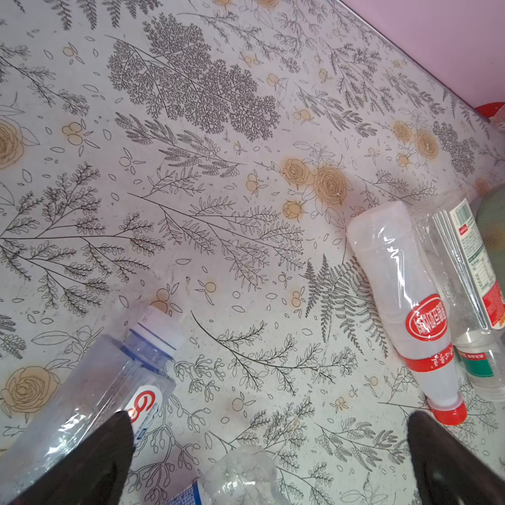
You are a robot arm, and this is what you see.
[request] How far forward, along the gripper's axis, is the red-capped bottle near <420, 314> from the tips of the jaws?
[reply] roughly 136 mm
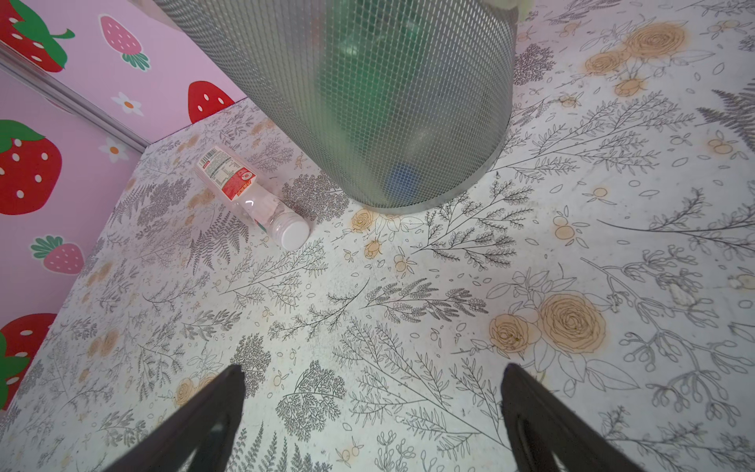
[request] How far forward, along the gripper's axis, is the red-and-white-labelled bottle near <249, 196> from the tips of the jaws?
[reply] roughly 249 mm
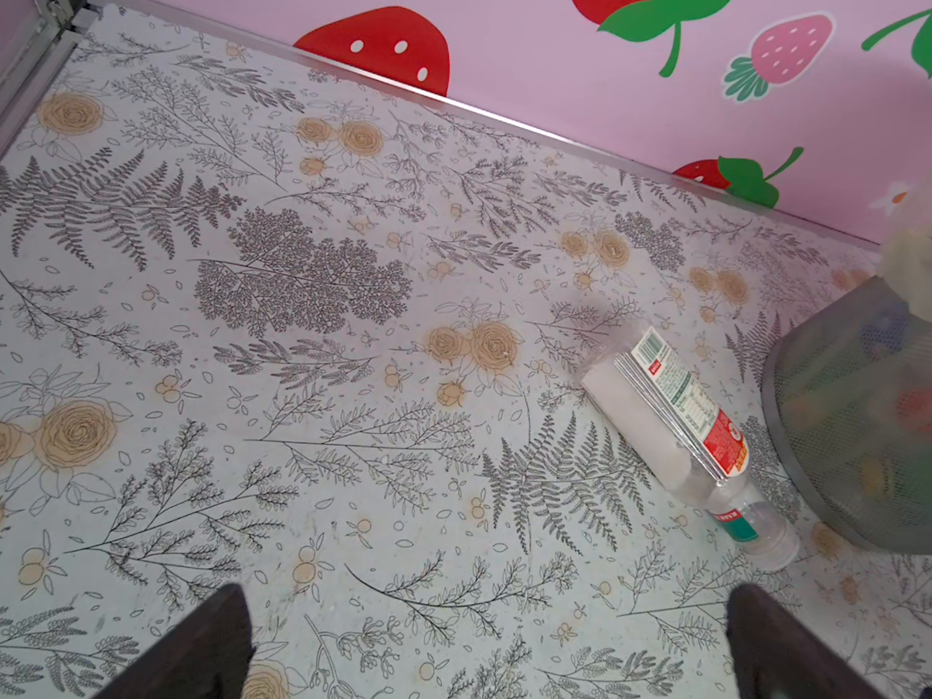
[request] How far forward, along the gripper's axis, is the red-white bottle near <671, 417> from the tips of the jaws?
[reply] roughly 229 mm
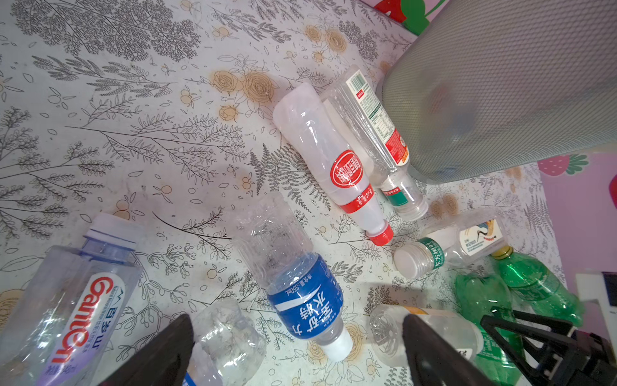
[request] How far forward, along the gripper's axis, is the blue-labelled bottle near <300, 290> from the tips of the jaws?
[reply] roughly 71 mm
